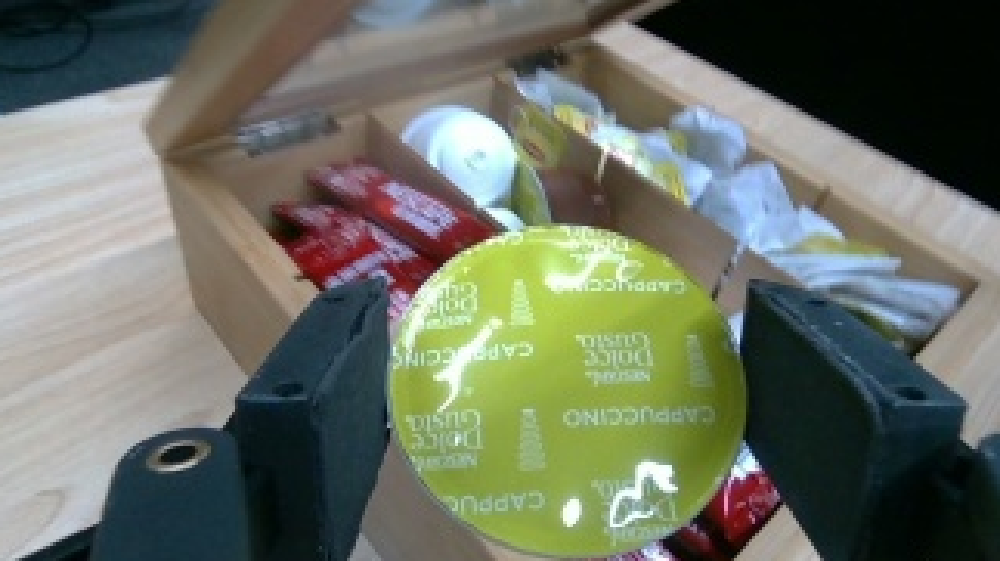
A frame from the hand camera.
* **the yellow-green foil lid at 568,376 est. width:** 5 centimetres
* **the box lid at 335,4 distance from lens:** 16 centimetres
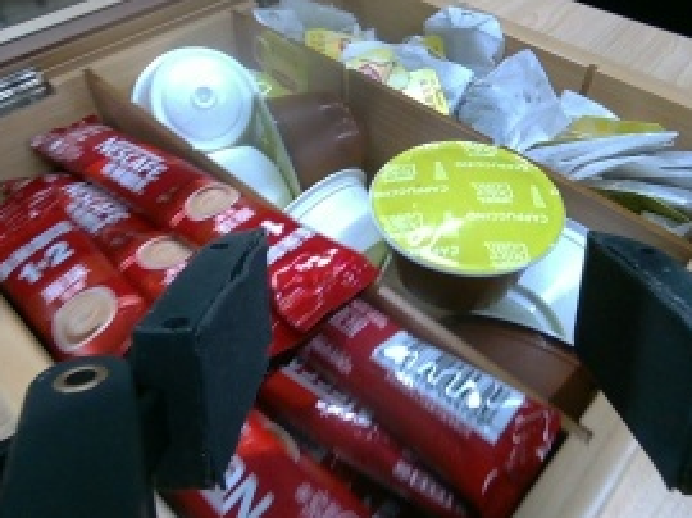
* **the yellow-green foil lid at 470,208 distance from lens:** 15 centimetres
